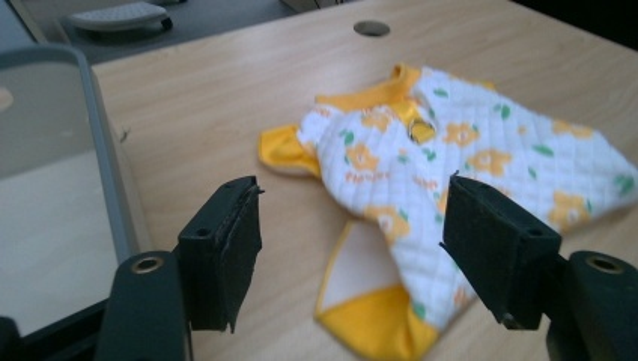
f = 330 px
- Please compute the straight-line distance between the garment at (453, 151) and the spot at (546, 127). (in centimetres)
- roughly 7.5cm
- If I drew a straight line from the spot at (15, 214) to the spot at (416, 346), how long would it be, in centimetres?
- roughly 28.2cm
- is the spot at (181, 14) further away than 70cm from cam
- yep
